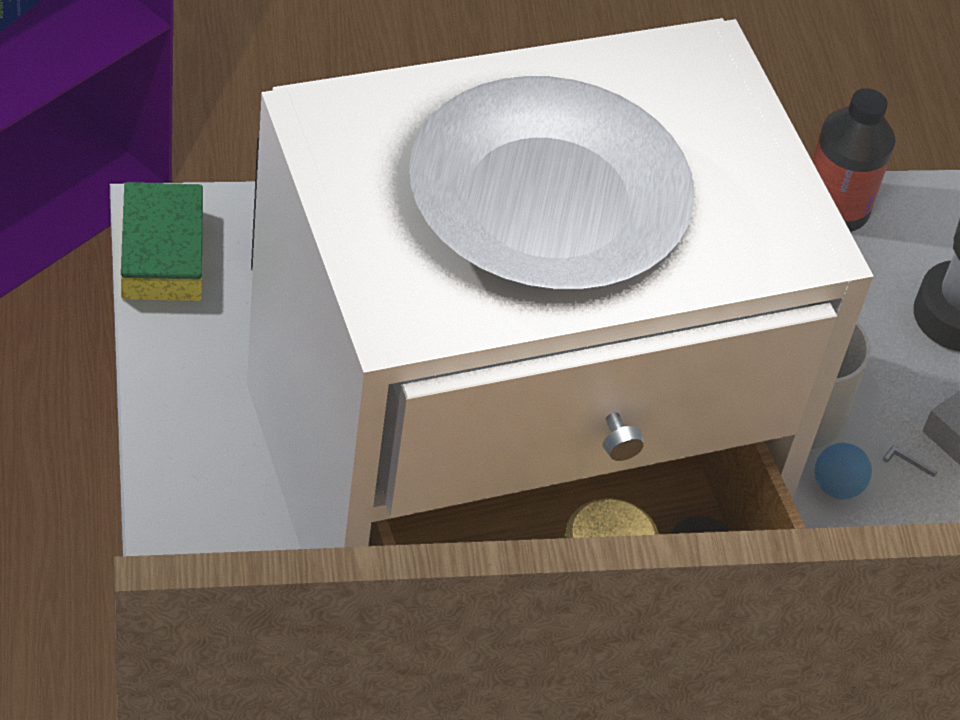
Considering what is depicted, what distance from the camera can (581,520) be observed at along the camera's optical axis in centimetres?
167.8

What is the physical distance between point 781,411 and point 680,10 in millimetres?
1969

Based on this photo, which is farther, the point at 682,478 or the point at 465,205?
the point at 682,478

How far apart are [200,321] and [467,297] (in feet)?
1.441

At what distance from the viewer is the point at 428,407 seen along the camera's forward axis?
1536 millimetres

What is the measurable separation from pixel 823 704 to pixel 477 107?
50.8 centimetres

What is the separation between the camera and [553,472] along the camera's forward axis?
5.394 feet

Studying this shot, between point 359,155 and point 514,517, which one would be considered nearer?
point 359,155

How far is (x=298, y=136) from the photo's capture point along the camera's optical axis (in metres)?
1.622

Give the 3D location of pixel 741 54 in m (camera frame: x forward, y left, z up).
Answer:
(1.718, -0.187, 0.218)

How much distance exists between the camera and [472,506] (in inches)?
71.23

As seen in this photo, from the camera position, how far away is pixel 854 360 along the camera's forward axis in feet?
6.258

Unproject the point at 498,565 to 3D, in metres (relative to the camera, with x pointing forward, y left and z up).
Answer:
(1.194, -0.009, -0.102)

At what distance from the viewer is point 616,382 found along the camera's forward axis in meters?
1.581

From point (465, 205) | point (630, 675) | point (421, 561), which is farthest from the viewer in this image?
point (465, 205)

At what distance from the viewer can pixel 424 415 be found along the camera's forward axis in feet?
5.057

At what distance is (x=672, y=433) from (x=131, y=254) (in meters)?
0.511
